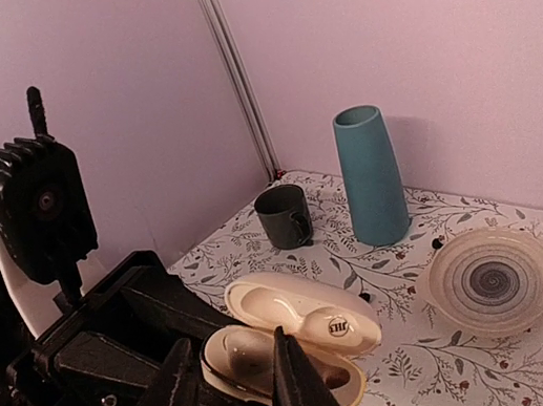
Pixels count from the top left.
Query: Would a move to the left bring the gripper in line with the teal tapered vase?
a) No b) Yes
Result: a
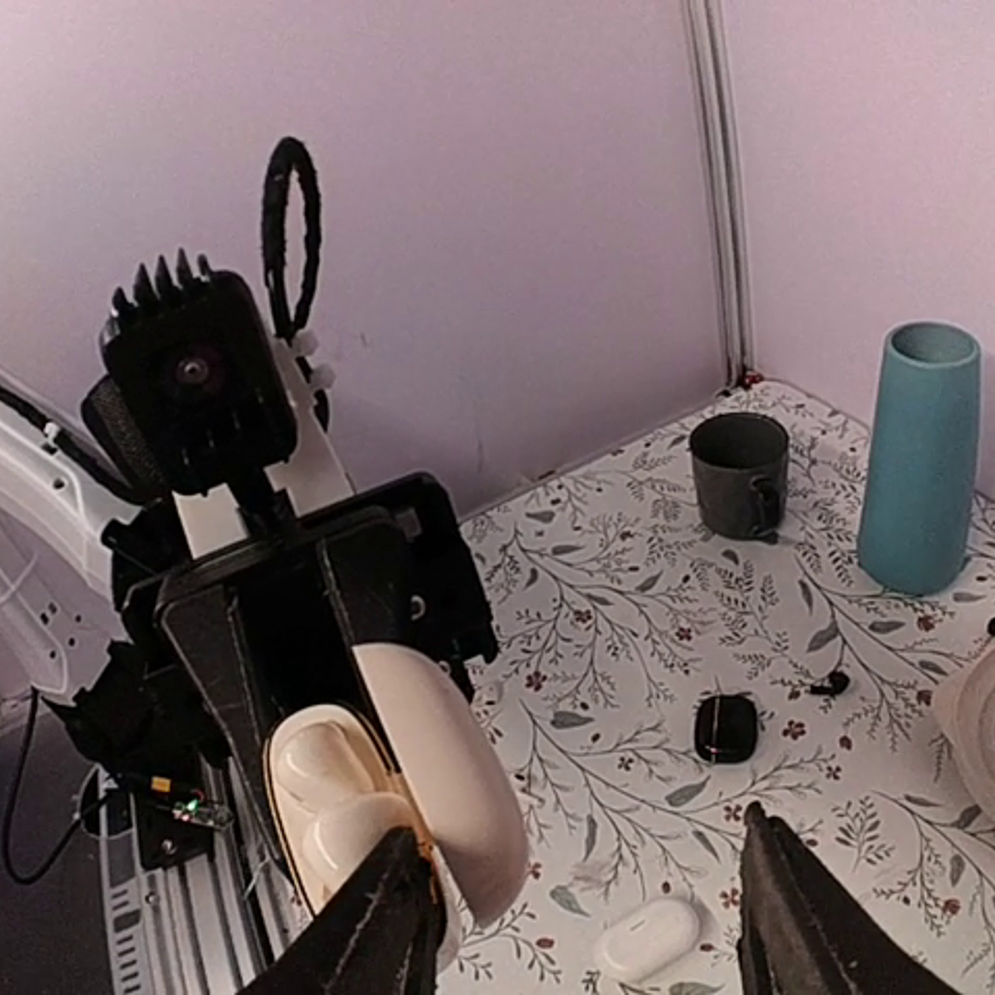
Query: Would a move to the left bring the gripper in line with the teal vase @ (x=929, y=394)?
a) No b) Yes
Result: a
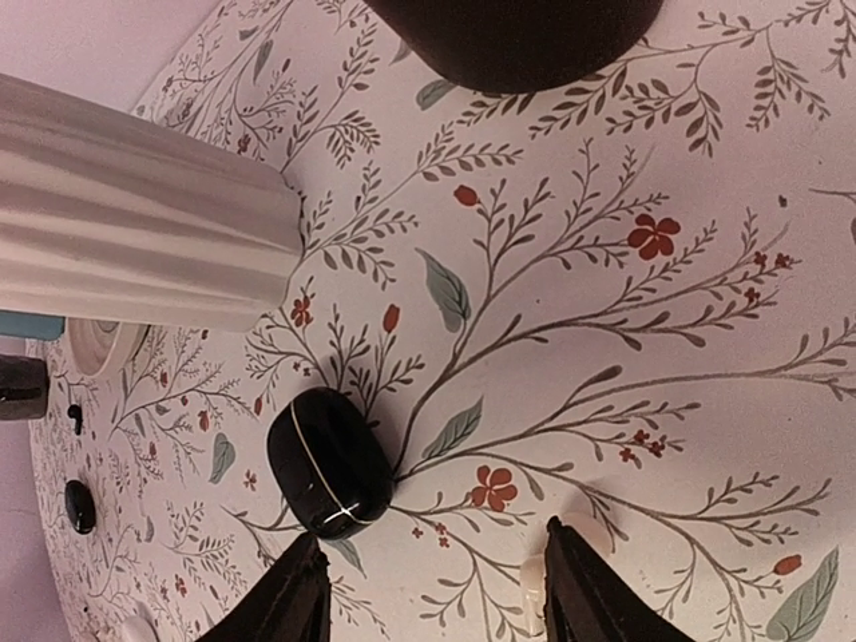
Query: Would a move to the left bring the gripper in line with the white vase?
a) No b) Yes
Result: b
